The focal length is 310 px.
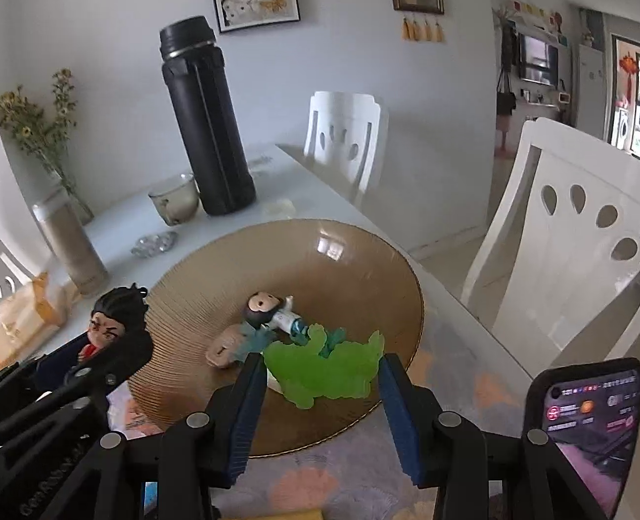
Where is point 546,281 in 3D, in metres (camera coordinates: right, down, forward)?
(0.421, 0.030, 0.452)

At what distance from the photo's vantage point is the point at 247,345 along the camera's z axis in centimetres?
28.3

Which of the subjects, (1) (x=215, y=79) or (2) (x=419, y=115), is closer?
(1) (x=215, y=79)

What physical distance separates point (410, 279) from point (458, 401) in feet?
0.381

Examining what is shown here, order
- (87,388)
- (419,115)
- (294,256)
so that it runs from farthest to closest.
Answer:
(419,115) > (294,256) > (87,388)

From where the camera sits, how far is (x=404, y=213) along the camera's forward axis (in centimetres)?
136.8

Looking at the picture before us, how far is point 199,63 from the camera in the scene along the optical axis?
394 millimetres

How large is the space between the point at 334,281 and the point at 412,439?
10.25 inches

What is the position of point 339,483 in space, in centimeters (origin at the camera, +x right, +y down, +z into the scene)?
(1.5, 16.7, 18.4)

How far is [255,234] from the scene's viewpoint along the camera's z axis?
35.6 centimetres

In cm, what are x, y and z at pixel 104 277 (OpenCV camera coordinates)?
(-38.9, 2.3, 45.0)

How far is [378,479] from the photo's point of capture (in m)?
0.182

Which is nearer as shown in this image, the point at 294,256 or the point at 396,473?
the point at 396,473

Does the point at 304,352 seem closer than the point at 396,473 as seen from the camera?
Yes

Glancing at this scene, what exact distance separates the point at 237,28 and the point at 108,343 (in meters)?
0.972

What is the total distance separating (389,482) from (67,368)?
0.226 meters

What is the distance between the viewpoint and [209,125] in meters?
0.457

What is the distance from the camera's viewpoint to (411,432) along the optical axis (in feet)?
0.226

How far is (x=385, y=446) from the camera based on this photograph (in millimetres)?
204

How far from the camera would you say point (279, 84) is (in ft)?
2.895

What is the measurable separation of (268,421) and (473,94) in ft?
4.891

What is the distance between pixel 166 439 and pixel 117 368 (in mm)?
70

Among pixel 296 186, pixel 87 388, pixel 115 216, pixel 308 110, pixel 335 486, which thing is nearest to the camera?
pixel 87 388
